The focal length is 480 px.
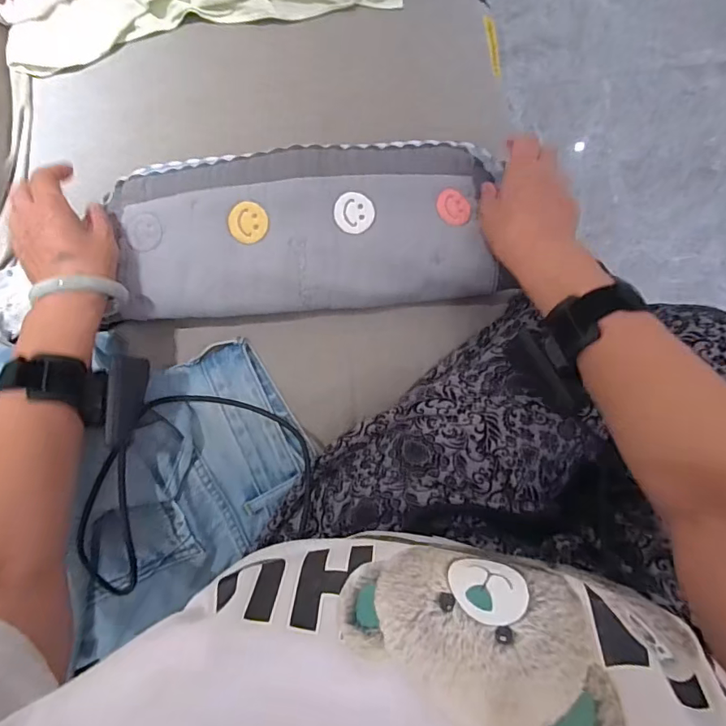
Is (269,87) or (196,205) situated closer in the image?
(196,205)

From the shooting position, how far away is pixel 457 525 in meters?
0.38

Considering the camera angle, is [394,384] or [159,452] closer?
[159,452]

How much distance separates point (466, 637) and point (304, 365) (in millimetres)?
300

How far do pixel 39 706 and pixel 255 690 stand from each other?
0.10 m

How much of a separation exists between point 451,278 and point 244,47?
12.31 inches

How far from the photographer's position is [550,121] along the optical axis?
929mm

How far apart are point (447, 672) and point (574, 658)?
4.6cm

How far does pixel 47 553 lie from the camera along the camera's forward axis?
29.7 centimetres

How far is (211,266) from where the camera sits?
1.344 feet

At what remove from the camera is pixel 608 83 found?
93.9 centimetres

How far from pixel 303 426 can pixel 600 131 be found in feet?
2.80

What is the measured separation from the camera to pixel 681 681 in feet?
0.59

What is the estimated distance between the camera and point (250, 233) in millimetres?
409

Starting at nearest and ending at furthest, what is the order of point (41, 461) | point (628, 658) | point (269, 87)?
1. point (628, 658)
2. point (41, 461)
3. point (269, 87)

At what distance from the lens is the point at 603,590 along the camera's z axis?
0.684ft

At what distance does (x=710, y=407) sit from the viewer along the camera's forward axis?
273mm

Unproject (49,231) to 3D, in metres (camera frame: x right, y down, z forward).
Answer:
(-0.242, -0.101, 0.350)

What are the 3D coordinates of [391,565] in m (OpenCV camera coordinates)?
(0.012, 0.088, 0.217)

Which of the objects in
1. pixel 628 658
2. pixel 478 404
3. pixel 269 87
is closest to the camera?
pixel 628 658

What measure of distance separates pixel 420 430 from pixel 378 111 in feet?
1.01

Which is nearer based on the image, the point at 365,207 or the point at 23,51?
the point at 365,207

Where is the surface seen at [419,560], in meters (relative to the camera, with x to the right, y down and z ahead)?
(0.024, 0.086, 0.219)
